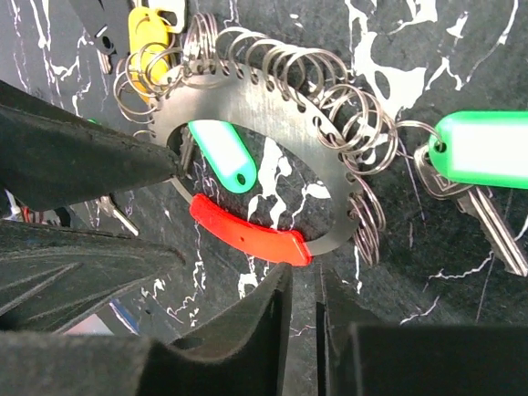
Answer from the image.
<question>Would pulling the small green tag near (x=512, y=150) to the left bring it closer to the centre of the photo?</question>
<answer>yes</answer>
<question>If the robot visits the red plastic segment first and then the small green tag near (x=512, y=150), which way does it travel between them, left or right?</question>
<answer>right</answer>
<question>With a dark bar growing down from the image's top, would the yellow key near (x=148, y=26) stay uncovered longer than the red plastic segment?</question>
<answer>no</answer>
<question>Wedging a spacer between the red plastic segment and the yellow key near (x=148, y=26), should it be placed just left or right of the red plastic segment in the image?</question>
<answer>left</answer>
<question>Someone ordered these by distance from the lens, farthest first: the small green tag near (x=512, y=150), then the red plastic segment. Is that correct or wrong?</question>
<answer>wrong</answer>
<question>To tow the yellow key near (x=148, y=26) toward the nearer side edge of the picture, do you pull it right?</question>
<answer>no</answer>
